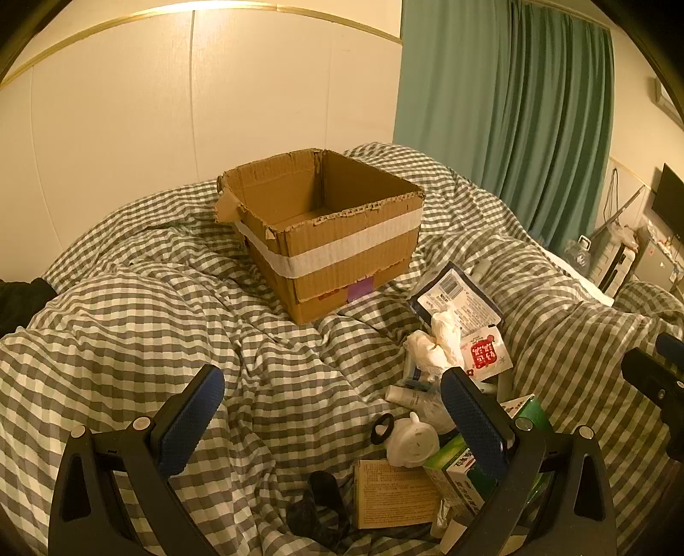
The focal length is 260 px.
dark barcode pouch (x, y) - (460, 294)
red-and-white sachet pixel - (485, 352)
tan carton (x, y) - (395, 494)
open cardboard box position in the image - (324, 226)
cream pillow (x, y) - no cream pillow in view
